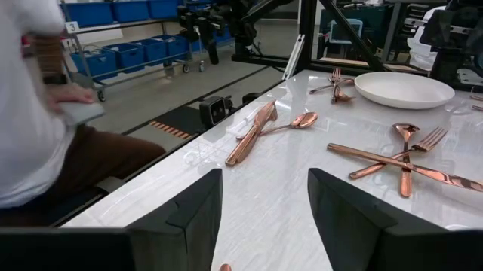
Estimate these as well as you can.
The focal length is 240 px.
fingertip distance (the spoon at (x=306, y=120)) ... 37.3 cm
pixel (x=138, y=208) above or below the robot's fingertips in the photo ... below
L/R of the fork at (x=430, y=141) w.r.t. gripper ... right
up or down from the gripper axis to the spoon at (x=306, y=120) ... down
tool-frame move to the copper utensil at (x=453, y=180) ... right by 25.2 cm, down by 10.1 cm and forward by 16.6 cm
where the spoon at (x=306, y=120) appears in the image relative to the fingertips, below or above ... above
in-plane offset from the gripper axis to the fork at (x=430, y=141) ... right by 28.7 cm and down by 8.7 cm
